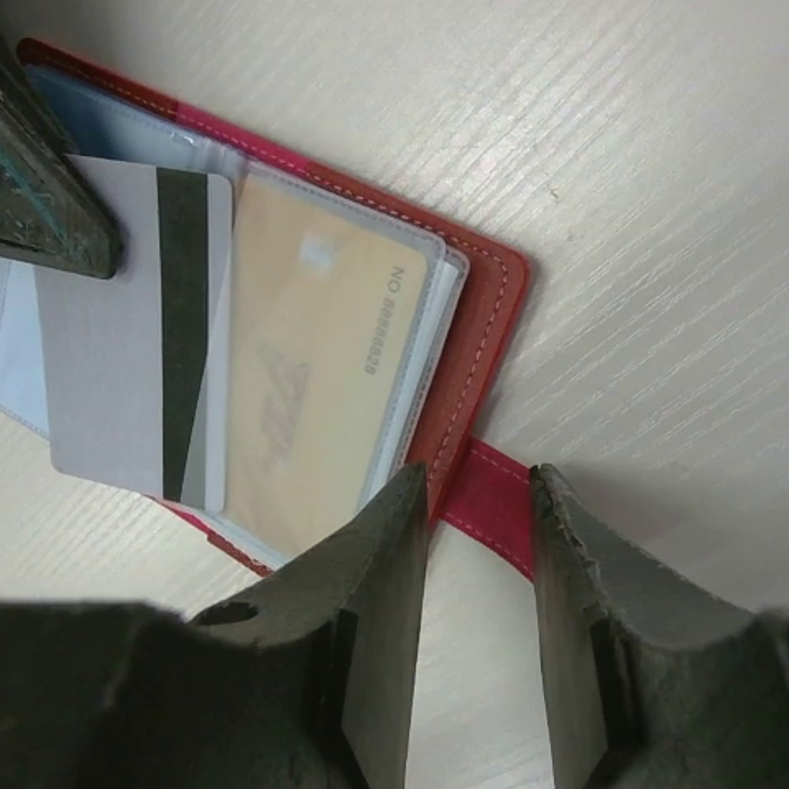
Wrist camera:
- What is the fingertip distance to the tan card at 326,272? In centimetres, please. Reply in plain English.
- 5.6 centimetres, roughly.
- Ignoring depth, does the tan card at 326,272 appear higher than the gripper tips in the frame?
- Yes.
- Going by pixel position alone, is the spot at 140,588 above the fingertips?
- No.
